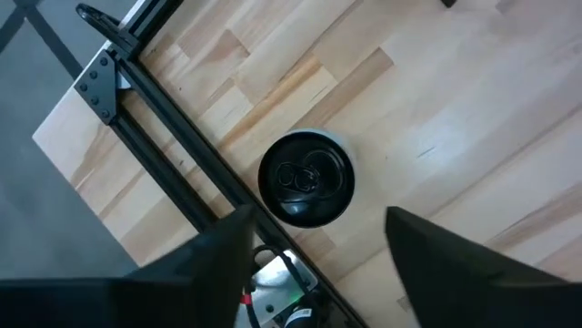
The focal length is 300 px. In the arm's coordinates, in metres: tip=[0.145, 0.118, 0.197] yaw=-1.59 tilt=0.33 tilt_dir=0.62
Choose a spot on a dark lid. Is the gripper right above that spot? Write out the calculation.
Dark lid: at (306, 179)
Where the gripper would land: (332, 192)
Error right in the picture ≈ -0.014 m
Error up in the picture ≈ 0.007 m
Picture right, in the arm's axes = (cos(yaw), sin(yaw)) = (cos(-1.59), sin(-1.59)) = (-0.019, -1.000)
Picture up, in the arm's axes = (-sin(yaw), cos(yaw)) = (1.000, -0.019)
Move = error right · picture right + error up · picture up = -0.014 · (-0.019, -1.000) + 0.007 · (1.000, -0.019) = (0.007, 0.014) m
New position = tip + move = (0.145, 0.118) + (0.007, 0.014) = (0.152, 0.132) m
Length of the move = √(0.007² + 0.014²) = 0.016 m
Lined up (within 0.02 m)? 0.016 < 0.02, so yes
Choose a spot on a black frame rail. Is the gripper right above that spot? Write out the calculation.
Black frame rail: at (189, 138)
Where the gripper would land: (332, 192)
Error right in the picture ≈ -0.168 m
Error up in the picture ≈ 0.031 m
Picture right, in the arm's axes = (cos(yaw), sin(yaw)) = (cos(-1.59), sin(-1.59)) = (-0.019, -1.000)
Picture up, in the arm's axes = (-sin(yaw), cos(yaw)) = (1.000, -0.019)
Move = error right · picture right + error up · picture up = -0.168 · (-0.019, -1.000) + 0.031 · (1.000, -0.019) = (0.034, 0.167) m
New position = tip + move = (0.145, 0.118) + (0.034, 0.167) = (0.179, 0.285) m
Length of the move = √(0.034² + 0.167²) = 0.170 m
Lined up (within 0.02 m)? 0.170 ≥ 0.02, so no
